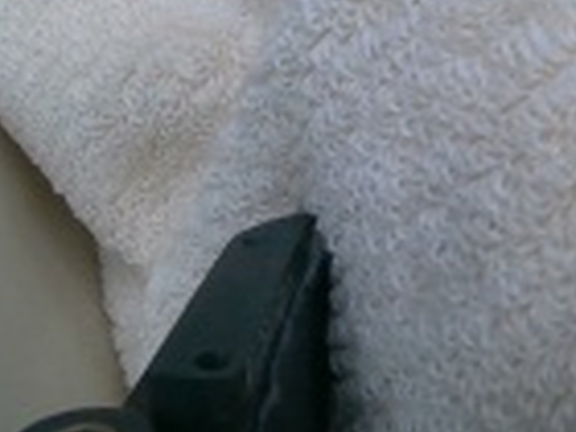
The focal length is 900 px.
Not the pixel distance, the real one: how far is the cream terry towel seen at (541, 113) from the surface at (516, 2) in centimeters?
1.2 centimetres.
camera to the surface at (261, 372) distance pls
[A] 7.2 centimetres
[B] 5.1 centimetres
[A] 7.2 centimetres
camera to the cream terry towel seen at (541, 113) distance pls
[A] 13.1 centimetres
[B] 19.4 centimetres
[C] 8.8 centimetres
[C] 8.8 centimetres
Given 6 centimetres, is the surface at (339, 216) nearer the camera than that?
[A] No
[B] Yes
[A] No
